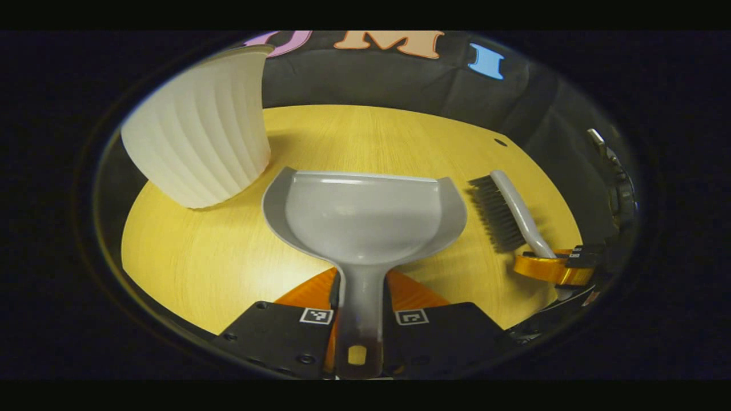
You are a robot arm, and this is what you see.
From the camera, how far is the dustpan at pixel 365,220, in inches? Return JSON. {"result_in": 7.3}
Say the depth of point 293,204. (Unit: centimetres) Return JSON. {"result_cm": 18.7}
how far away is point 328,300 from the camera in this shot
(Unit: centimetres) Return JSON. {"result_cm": 9.0}
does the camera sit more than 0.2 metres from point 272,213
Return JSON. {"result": false}
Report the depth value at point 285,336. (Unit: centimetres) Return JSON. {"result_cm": 5.0}
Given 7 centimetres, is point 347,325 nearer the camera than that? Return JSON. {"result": false}
